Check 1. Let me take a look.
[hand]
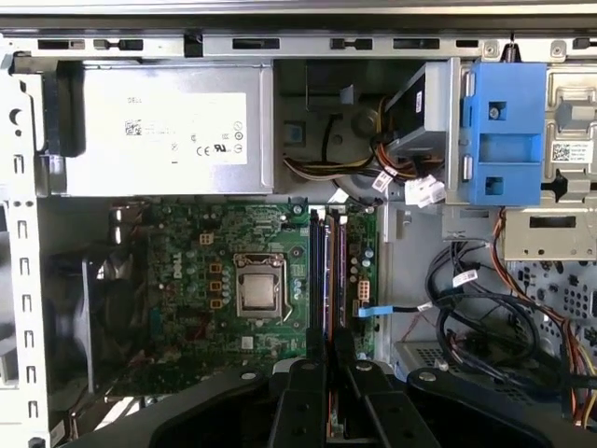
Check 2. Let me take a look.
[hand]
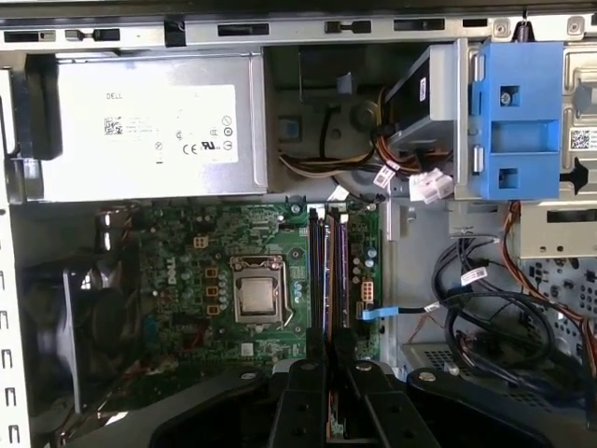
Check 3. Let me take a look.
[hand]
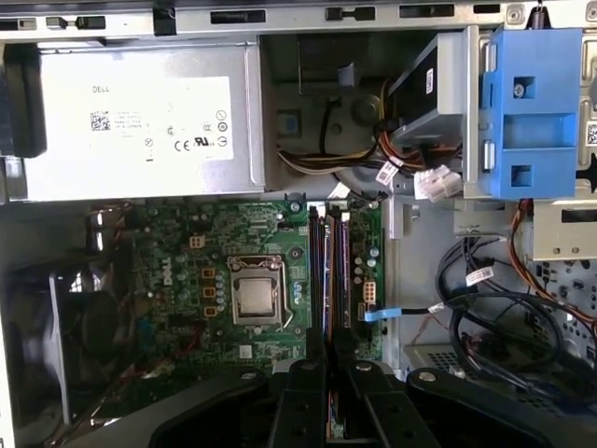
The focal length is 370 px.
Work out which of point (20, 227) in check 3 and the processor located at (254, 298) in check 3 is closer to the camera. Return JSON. {"result": "point (20, 227) in check 3"}
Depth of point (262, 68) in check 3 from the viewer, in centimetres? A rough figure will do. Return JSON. {"result_cm": 20}
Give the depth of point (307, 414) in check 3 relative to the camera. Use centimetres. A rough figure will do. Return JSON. {"result_cm": 8}
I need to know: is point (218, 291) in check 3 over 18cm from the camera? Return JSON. {"result": true}
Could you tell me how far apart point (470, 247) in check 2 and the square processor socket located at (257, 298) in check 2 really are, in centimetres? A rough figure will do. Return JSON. {"result_cm": 22}
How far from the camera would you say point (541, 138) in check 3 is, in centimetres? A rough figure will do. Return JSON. {"result_cm": 19}
